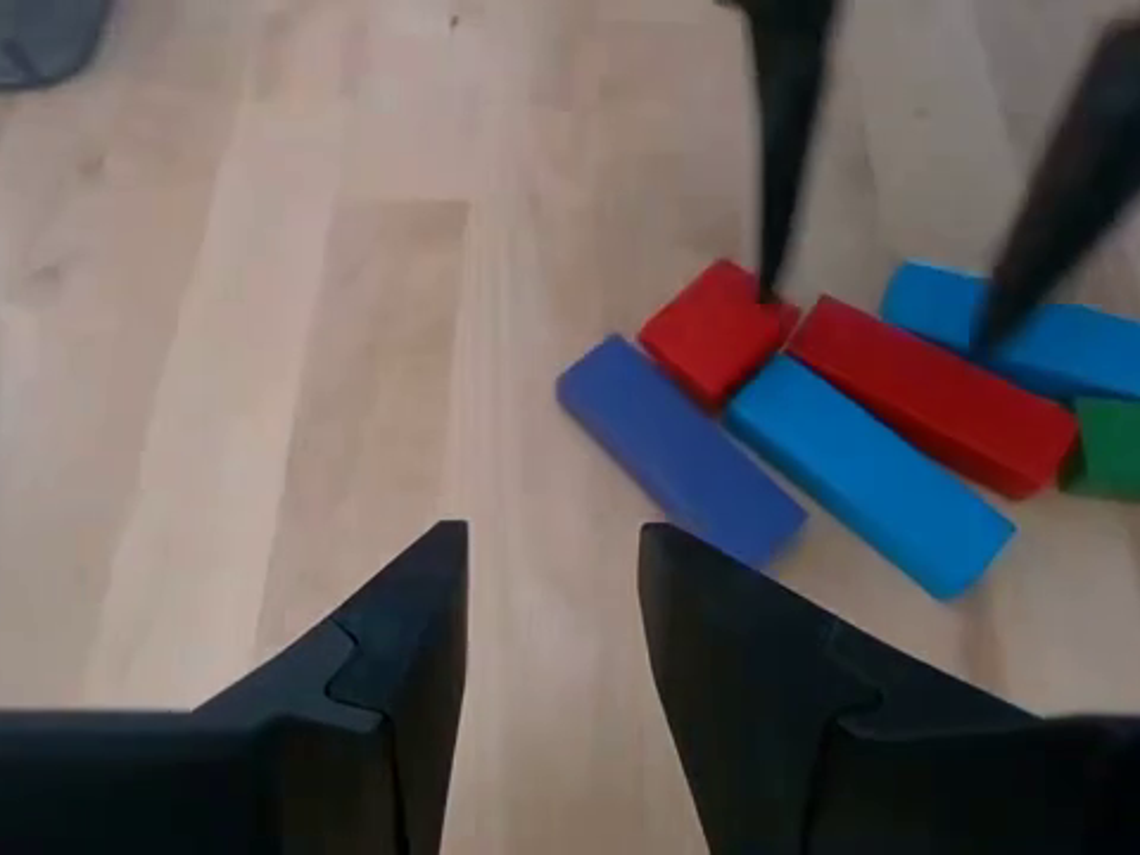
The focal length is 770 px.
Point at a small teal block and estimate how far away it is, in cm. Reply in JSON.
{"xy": [884, 488], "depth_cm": 20.3}
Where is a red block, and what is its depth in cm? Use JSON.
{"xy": [989, 428], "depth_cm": 20.7}
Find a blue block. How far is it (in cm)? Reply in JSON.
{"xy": [699, 476], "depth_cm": 20.8}
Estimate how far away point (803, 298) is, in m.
0.245
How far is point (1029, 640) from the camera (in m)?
0.198
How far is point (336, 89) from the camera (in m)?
0.299
